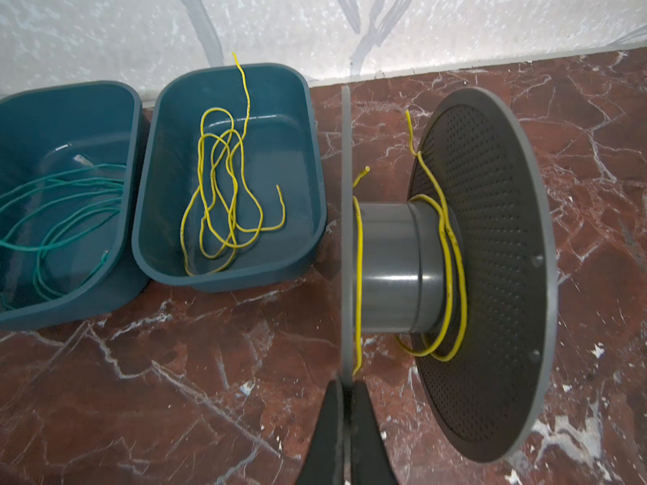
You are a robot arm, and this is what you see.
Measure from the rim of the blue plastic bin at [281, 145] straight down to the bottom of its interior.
6.0 cm.
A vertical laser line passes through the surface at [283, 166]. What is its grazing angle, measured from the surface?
88 degrees.
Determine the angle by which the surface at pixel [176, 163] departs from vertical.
11 degrees.
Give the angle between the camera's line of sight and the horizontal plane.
64 degrees.
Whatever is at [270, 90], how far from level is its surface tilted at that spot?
79 degrees.
